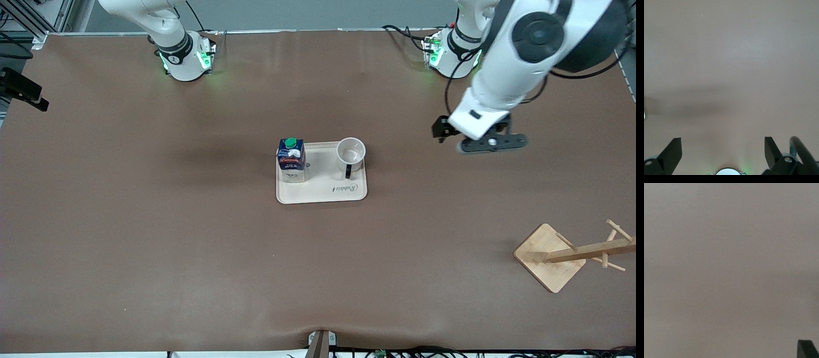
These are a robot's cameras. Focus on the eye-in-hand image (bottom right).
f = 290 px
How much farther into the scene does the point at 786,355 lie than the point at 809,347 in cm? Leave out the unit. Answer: 39.0
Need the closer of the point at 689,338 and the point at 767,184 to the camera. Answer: point at 767,184
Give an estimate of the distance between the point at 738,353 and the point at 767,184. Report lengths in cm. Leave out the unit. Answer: 30.8
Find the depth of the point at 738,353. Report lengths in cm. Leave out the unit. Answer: 54.2
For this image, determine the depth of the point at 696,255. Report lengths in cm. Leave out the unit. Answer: 49.8
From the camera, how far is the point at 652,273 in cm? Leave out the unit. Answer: 51.6
